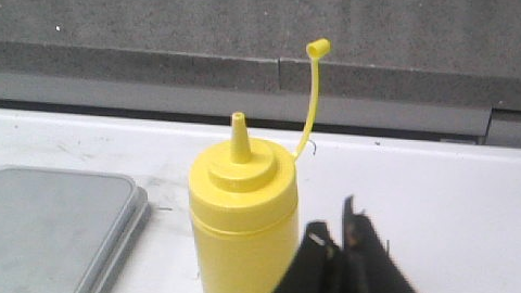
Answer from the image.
To be level with the scale at (62, 227), the gripper must still advance 26.3 cm.
With respect to the gripper tips, the lateral displacement of the bottle at (242, 180) is 5.0 cm left.
With the gripper as reference, the scale at (62, 227) sits to the left.
Along the gripper's pointing direction, the bottle at (242, 180) lies ahead of the fingertips by 15.2 cm.
